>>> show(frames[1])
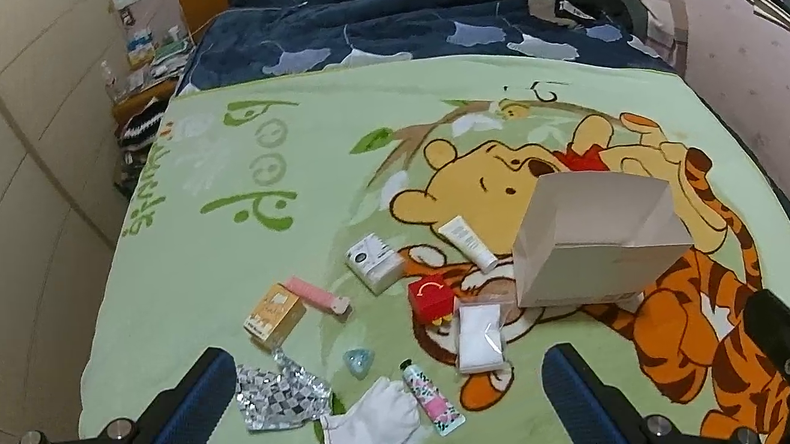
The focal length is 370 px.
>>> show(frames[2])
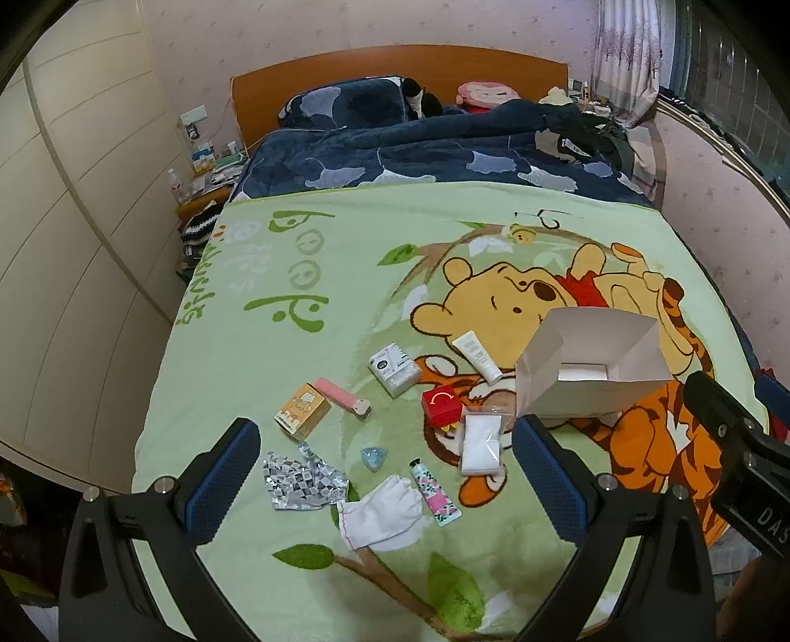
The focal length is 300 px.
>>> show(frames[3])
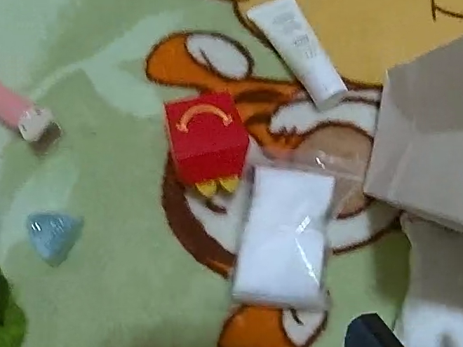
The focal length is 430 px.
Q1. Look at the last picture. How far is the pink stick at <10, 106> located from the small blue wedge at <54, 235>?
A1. 4.3 inches

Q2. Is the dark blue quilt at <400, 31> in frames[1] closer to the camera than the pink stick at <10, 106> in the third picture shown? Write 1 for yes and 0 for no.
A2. 0

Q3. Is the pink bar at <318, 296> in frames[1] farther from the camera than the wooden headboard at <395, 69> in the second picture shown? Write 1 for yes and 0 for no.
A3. 0

